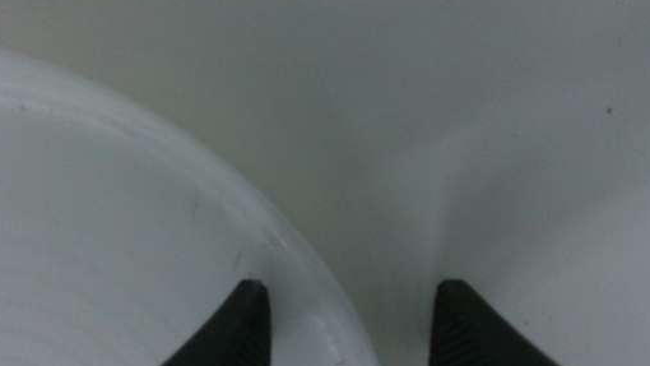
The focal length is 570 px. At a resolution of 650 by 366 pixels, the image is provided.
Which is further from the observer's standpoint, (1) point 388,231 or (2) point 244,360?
(1) point 388,231

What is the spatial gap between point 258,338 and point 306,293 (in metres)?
0.018

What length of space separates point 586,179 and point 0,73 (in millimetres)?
122

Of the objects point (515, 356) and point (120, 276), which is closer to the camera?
point (515, 356)

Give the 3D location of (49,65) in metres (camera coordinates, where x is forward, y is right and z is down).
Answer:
(0.119, -0.057, -0.024)

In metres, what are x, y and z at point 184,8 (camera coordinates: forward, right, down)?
(0.115, -0.028, -0.035)

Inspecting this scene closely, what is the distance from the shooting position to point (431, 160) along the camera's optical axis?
0.118 meters

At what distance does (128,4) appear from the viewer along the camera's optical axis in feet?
0.378

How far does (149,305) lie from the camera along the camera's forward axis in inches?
4.90

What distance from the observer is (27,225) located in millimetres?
123

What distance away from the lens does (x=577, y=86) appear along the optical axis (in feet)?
0.372

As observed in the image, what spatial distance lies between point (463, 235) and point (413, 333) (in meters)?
0.024

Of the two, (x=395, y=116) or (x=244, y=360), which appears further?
(x=395, y=116)

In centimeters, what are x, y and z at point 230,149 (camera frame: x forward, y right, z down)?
(12.1, -2.0, -0.7)

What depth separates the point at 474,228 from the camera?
0.393ft

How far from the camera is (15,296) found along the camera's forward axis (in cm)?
12.7

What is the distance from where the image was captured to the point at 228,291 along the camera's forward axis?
123 millimetres

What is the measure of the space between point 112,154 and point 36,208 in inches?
0.83

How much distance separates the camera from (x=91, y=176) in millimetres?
120

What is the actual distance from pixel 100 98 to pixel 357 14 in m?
0.055
